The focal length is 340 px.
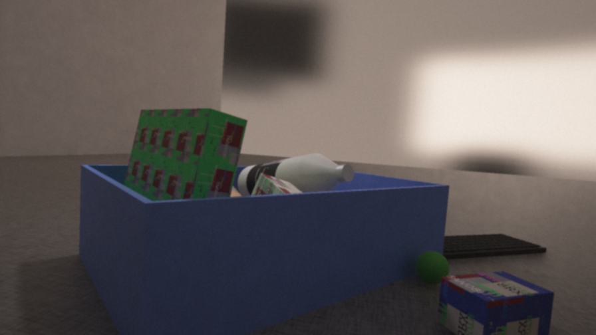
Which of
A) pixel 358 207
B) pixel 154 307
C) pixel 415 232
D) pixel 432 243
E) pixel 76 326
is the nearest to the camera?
pixel 154 307

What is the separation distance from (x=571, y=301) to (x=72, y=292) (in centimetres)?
79.7

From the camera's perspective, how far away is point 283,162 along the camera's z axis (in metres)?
0.68

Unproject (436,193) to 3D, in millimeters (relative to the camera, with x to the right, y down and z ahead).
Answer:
(276, 52, 681)

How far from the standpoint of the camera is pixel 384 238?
582 millimetres

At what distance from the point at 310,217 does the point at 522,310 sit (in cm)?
29.0

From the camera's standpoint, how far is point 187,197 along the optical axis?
41.9 cm

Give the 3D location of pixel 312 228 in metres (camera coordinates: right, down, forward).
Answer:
(0.021, 0.084, 0.473)

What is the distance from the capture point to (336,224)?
0.50m

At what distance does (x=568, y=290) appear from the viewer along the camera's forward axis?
0.63 meters

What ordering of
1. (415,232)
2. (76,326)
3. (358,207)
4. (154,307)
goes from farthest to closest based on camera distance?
(415,232) → (358,207) → (76,326) → (154,307)

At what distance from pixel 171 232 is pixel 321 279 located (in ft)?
0.78

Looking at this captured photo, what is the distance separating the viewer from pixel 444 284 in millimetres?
473

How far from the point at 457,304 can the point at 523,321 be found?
7.8cm

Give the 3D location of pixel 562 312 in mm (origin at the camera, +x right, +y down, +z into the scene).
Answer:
(414, 227, 536)

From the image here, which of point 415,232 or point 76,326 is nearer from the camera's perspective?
point 76,326

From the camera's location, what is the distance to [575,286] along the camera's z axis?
0.65 metres

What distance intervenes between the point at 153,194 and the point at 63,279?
0.21 metres

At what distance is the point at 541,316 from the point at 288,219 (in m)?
0.35

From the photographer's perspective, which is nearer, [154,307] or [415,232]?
[154,307]

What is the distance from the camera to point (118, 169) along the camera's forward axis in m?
0.67

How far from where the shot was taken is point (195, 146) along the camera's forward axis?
42.7 centimetres

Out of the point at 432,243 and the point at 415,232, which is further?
the point at 432,243
